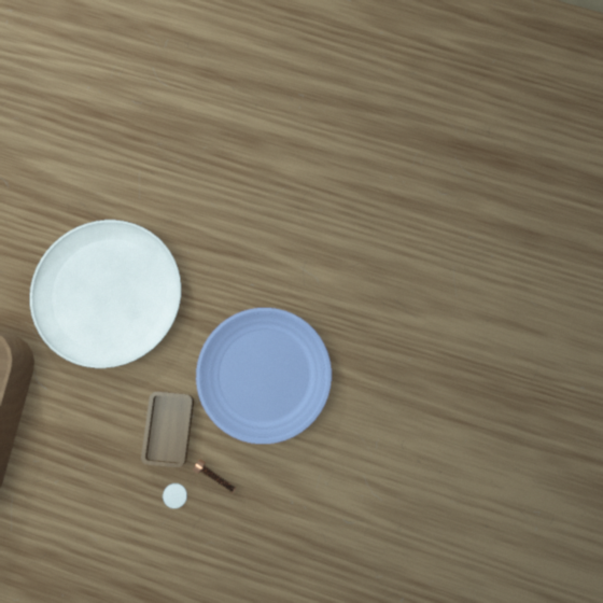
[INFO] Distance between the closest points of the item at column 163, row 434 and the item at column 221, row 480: 0.4 inches
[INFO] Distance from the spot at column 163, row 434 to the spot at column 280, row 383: 4.8 inches
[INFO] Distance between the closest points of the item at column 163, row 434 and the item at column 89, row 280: 1.4 inches
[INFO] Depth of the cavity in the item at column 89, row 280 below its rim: 0.4 inches
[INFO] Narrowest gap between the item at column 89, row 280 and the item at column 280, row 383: 1.5 inches
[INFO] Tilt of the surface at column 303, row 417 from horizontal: 27 degrees
